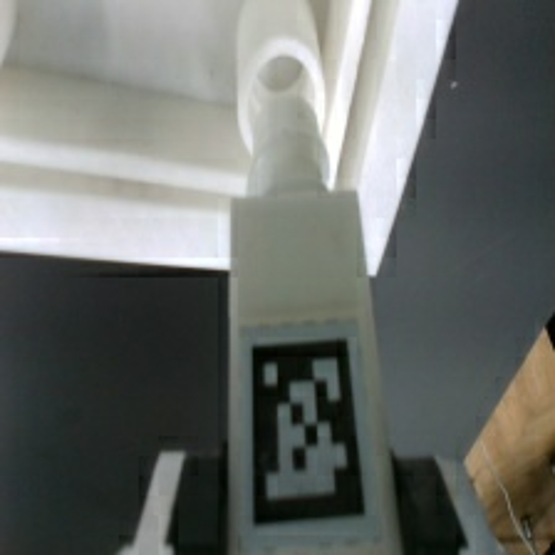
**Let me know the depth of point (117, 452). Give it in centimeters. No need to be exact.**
It's 29 cm away.

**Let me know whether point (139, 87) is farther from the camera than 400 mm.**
no

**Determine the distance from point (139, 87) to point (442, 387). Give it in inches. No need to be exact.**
9 in

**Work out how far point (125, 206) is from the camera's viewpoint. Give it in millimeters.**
That's 156 mm.

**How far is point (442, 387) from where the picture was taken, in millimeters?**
283 mm.

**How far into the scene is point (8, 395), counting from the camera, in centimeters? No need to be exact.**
25 cm from the camera.

